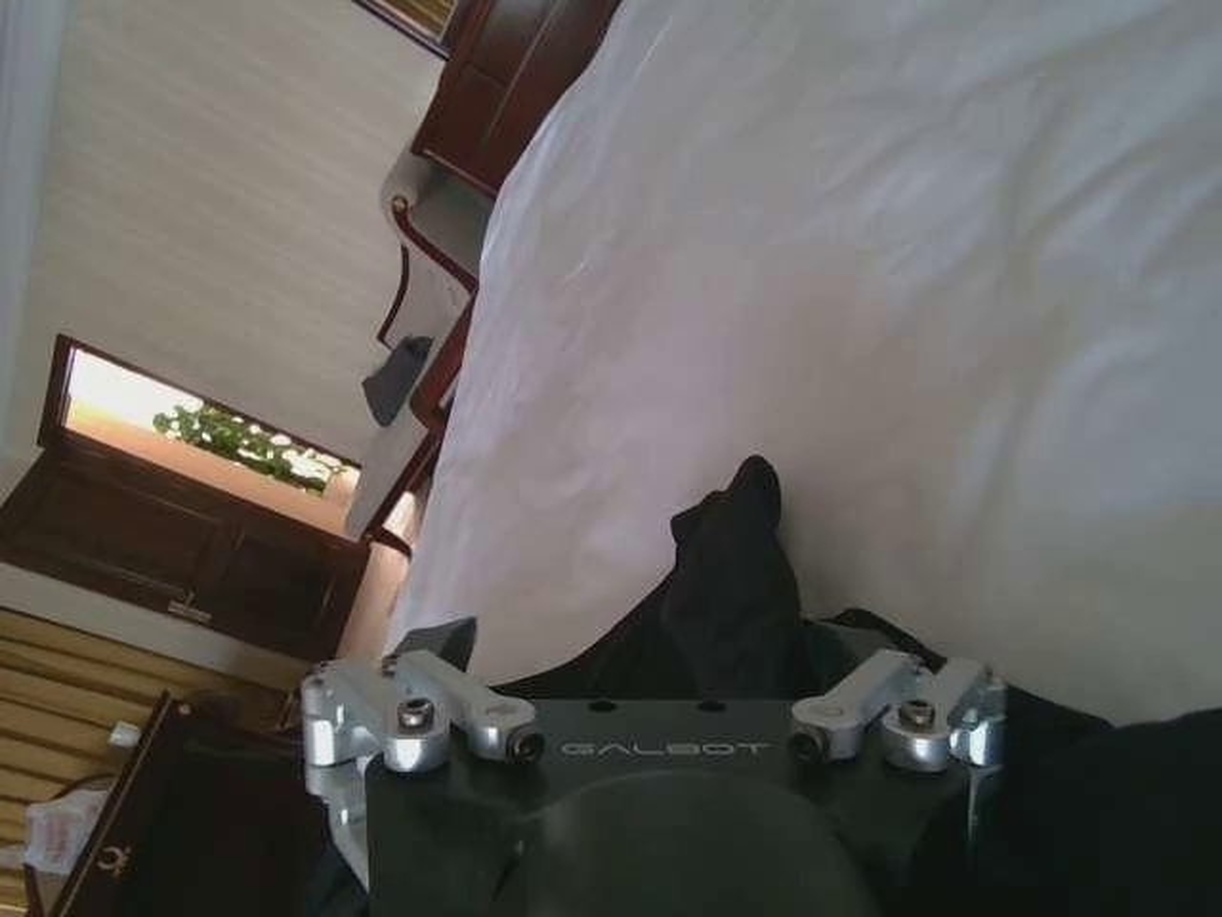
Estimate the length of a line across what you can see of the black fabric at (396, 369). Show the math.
True size ≈ 42.8 cm
Endpoints: (372, 411), (415, 336)
Size in pixels = √((415 − 372)² + (411 − 336)²) = 86 px
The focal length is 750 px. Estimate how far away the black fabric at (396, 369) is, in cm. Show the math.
Depth = focal length × true size / size in pixels = 750 × 42.8 / 86 = 373.3 cm
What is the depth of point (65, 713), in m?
3.854
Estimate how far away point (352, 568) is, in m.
4.778
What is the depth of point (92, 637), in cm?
404.5
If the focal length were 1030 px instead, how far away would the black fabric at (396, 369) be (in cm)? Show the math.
Depth = focal length × true size / size in pixels = 1030 × 42.8 / 86 = 512.6 cm
